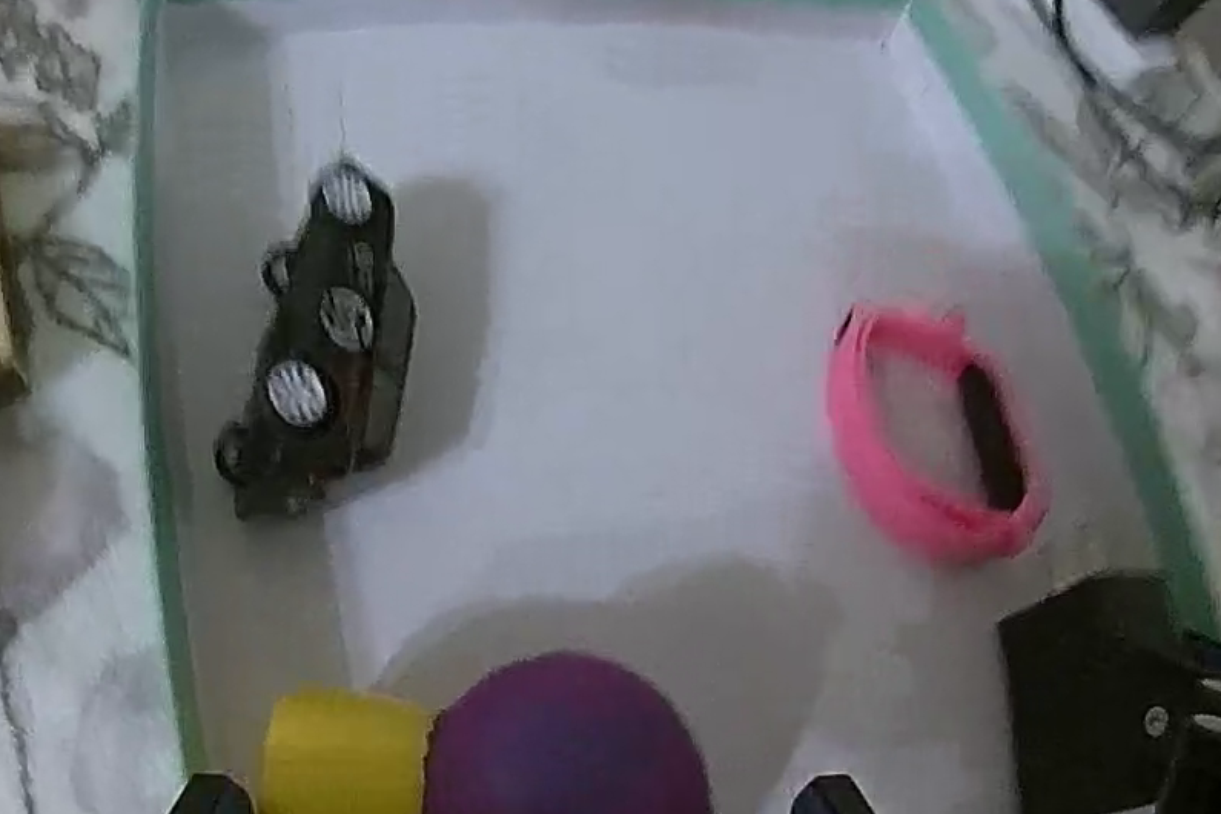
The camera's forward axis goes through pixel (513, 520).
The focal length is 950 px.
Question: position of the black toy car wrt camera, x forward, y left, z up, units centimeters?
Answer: 16.4, 3.3, 3.4

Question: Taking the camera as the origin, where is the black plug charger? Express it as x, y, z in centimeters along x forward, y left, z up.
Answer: 17.7, -12.4, -3.5

